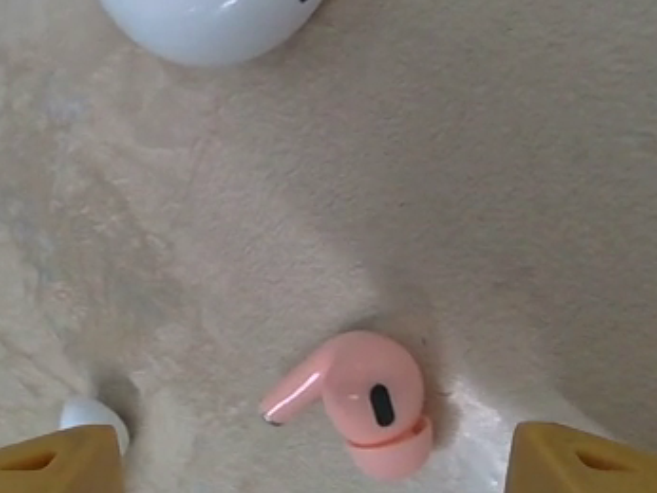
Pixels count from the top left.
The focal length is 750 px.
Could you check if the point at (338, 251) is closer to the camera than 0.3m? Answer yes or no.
yes

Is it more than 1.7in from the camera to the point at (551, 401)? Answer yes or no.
yes

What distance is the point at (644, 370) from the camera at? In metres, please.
Close to 0.101m.

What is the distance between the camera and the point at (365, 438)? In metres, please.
Estimated at 0.115m.

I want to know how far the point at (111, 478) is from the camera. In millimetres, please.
The depth is 92mm.

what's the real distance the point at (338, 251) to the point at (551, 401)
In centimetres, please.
~4.1cm

